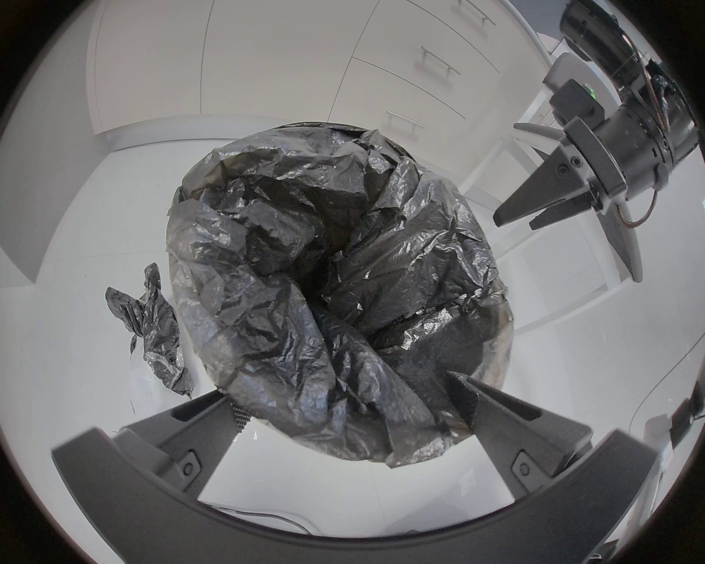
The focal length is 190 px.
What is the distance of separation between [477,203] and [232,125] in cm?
129.1

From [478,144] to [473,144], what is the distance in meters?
0.029

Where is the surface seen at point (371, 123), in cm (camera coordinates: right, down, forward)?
(6.3, -51.0, 49.6)

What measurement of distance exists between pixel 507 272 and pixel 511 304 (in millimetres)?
196

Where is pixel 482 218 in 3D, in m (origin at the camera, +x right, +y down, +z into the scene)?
(0.733, -0.361, 0.908)

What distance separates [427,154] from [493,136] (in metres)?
0.316

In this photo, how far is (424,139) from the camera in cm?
56.4

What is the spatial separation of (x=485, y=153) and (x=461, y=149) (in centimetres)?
14.1

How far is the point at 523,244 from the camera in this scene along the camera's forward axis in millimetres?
593

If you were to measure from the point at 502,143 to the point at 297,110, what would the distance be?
1.992 feet

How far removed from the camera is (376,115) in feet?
1.549

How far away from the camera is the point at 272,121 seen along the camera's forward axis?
44.5 cm

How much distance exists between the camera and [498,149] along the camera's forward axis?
40.5 cm

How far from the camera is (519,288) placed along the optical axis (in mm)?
713

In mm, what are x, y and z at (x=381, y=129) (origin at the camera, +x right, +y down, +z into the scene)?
(98, -508, 519)

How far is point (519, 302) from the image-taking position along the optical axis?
0.651 metres

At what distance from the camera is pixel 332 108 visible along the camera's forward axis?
0.434m

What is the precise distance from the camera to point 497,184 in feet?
2.628
